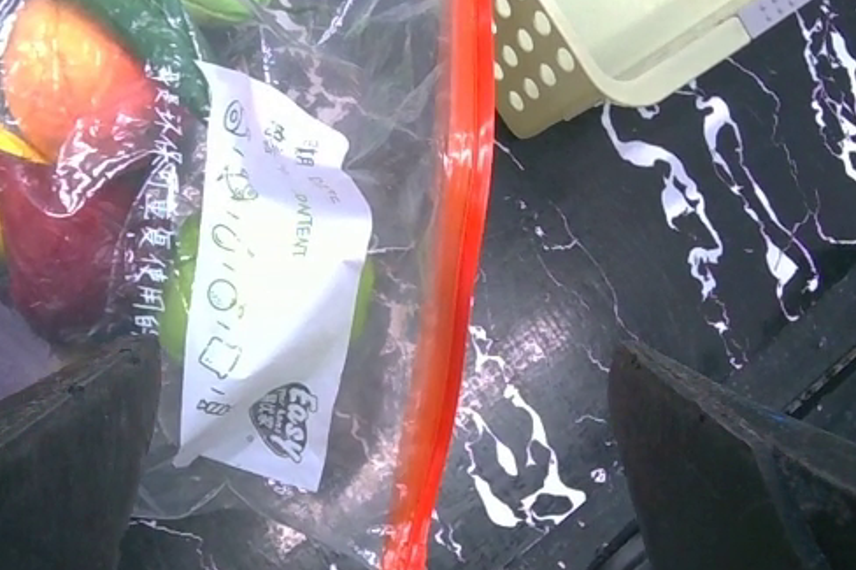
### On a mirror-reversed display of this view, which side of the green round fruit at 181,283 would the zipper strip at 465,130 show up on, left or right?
left

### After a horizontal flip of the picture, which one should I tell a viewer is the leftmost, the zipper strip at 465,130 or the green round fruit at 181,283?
the zipper strip

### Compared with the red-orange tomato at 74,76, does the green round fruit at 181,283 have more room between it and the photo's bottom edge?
no

